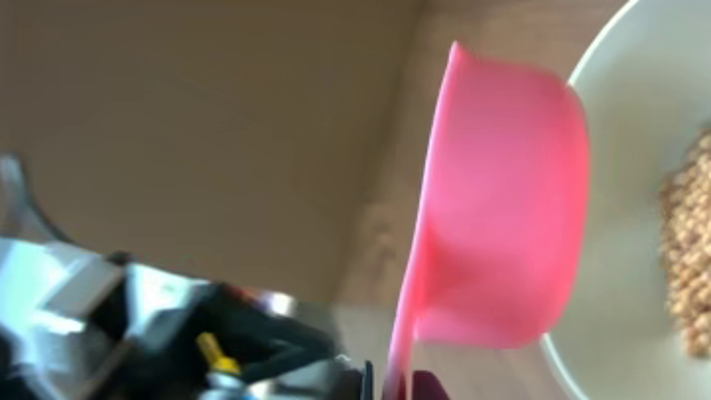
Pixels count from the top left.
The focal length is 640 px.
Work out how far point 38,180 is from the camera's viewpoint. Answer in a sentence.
The range from the camera to point 38,180 is 0.993 metres.

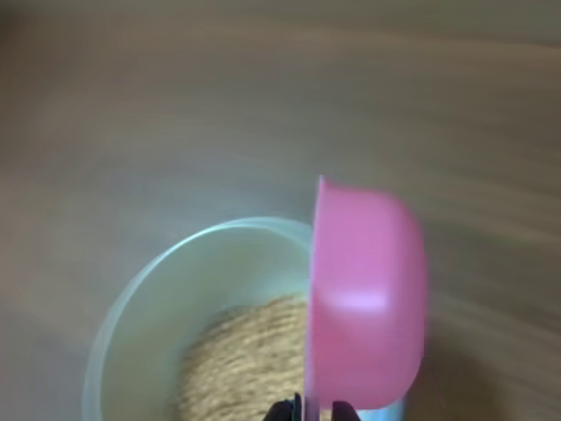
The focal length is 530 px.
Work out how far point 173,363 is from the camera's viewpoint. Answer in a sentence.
The range from the camera to point 173,363 is 0.352 metres.

